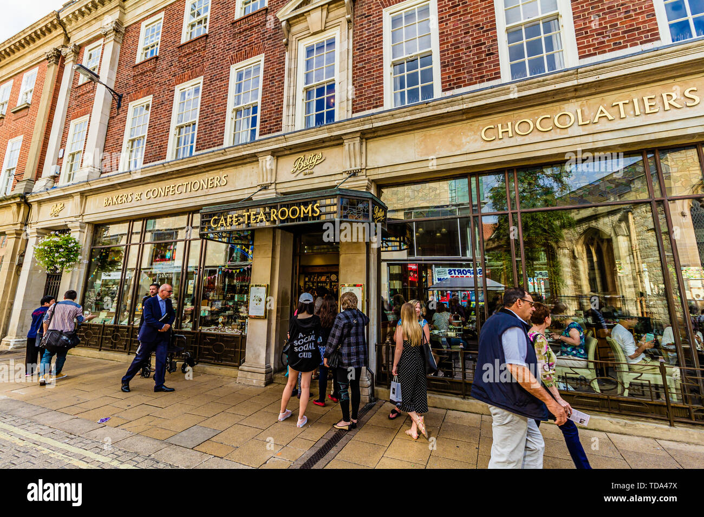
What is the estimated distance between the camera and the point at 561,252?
214 inches

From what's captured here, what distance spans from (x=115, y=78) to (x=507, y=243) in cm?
1546

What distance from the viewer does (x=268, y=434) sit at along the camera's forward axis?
422cm

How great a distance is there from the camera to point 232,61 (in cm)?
884

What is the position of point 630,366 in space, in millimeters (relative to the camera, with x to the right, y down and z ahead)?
(4568, 1784, 4750)

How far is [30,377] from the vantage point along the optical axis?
7.06m

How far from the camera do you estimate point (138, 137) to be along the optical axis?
10.3m

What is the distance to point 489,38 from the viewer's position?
607cm

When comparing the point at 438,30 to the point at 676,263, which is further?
the point at 438,30

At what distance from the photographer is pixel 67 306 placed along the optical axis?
262 inches

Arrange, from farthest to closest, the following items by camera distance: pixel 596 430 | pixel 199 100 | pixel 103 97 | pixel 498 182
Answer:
pixel 103 97 → pixel 199 100 → pixel 498 182 → pixel 596 430

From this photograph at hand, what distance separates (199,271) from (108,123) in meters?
7.95

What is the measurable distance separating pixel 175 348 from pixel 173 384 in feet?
2.64

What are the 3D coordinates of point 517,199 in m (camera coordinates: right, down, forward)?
(3.23, -1.16, 5.65)

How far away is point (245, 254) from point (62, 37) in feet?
48.9

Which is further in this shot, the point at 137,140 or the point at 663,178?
the point at 137,140

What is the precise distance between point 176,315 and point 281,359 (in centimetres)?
375

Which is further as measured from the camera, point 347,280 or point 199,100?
point 199,100

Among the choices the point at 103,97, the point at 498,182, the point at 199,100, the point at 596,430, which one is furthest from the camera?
the point at 103,97

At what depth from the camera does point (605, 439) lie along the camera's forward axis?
13.6ft

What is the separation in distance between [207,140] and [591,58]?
9464 millimetres

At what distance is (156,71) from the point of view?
1051 cm

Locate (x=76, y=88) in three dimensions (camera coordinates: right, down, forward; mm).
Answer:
(-11860, -7335, 12453)
